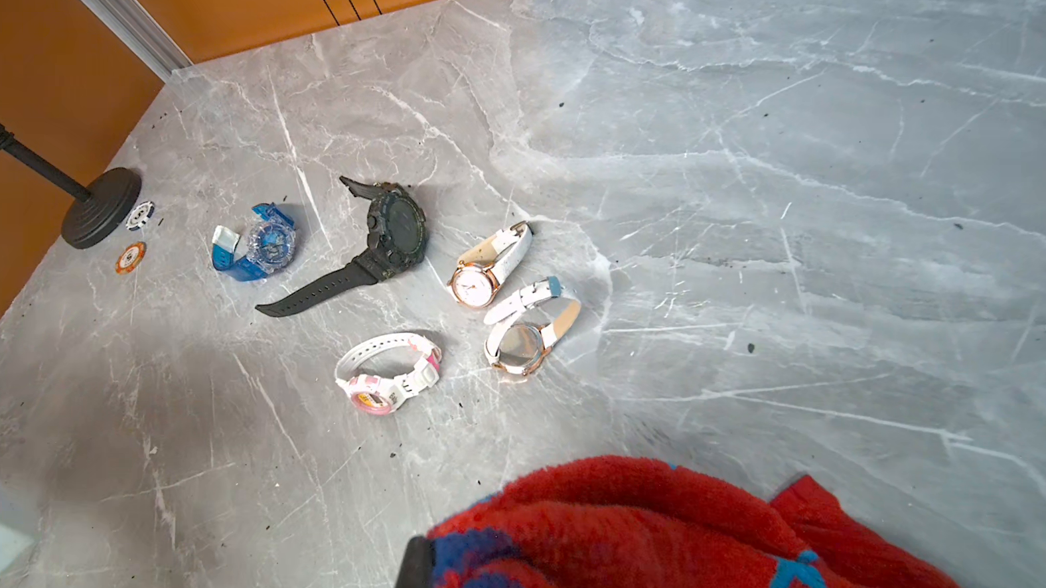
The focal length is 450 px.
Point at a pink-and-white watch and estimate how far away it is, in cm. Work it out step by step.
Location: (377, 395)
Endpoints: (348, 395), (430, 341)
Size in the image = sqrt((430 - 348)^2 + (395 - 341)^2) = 98 px
Physical size ≈ 6.0 cm
Distance from the camera = focal length * physical size / size in the image = 450 * 6.0 / 98 = 27.6 cm
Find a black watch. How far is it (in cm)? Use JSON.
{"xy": [395, 216], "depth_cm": 31.4}
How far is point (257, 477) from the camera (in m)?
0.309
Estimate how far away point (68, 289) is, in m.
0.530
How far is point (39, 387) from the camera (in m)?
0.458
